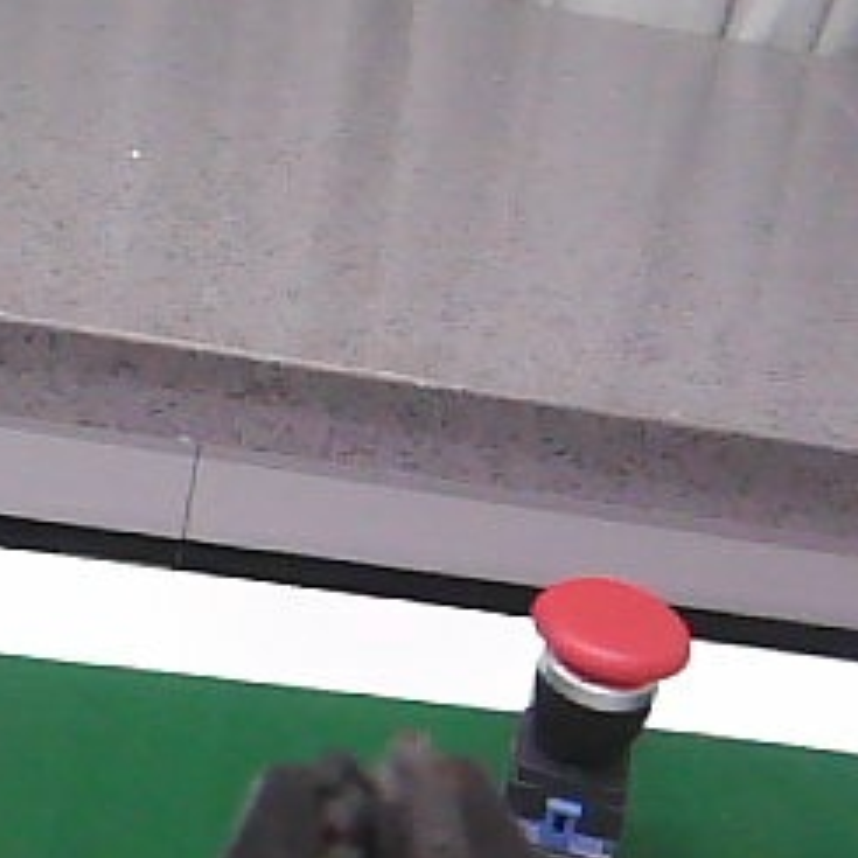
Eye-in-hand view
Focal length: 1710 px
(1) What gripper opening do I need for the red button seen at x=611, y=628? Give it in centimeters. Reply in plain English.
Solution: The width of the red button seen at x=611, y=628 is 3.2 centimeters.
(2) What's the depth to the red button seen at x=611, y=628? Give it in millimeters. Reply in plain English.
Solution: The distance from the camera to the red button seen at x=611, y=628 is 370 millimeters.
